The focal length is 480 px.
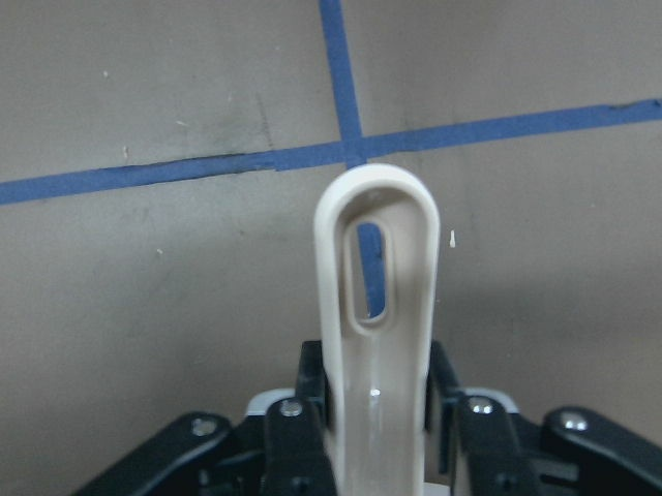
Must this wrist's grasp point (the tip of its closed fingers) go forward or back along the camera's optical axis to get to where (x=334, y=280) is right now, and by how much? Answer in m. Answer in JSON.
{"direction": "back", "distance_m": 0.025}

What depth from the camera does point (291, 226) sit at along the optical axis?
225 millimetres

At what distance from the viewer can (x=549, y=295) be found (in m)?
0.228

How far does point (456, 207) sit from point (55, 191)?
18.6 cm

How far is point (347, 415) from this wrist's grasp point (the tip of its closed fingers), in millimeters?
19

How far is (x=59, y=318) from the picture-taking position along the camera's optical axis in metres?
0.224

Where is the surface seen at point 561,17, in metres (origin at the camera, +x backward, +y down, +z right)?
(-0.226, -0.108, 0.104)

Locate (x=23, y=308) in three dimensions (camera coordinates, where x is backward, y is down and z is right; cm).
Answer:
(-22.3, 2.9, -14.7)

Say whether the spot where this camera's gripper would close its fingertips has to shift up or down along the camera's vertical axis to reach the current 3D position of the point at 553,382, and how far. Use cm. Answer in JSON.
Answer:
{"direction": "down", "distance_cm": 2.6}

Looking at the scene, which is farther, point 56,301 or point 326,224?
point 56,301

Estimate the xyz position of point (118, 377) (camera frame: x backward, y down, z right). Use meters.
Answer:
(-0.225, 0.061, -0.103)

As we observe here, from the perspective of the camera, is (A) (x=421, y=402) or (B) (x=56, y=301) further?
(B) (x=56, y=301)

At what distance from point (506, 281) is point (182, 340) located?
15.4 centimetres

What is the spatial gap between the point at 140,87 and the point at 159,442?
0.581ft

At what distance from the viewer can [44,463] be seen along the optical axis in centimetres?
22.5

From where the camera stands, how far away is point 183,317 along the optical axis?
0.225 m

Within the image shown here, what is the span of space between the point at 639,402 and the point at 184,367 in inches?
8.51

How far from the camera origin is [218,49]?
0.732 feet

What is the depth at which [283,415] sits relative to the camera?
107mm

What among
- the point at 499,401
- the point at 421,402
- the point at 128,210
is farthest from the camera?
the point at 128,210

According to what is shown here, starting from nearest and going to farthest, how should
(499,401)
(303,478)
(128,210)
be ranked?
(303,478)
(499,401)
(128,210)

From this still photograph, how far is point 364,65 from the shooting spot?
8.84 inches

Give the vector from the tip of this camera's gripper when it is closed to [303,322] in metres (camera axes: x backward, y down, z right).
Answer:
(-0.067, -0.003, -0.028)

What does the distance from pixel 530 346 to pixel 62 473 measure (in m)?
0.227

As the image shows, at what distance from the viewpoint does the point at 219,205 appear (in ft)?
0.736

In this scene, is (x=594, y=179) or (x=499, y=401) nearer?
(x=499, y=401)

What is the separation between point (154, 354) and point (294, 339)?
0.214 feet
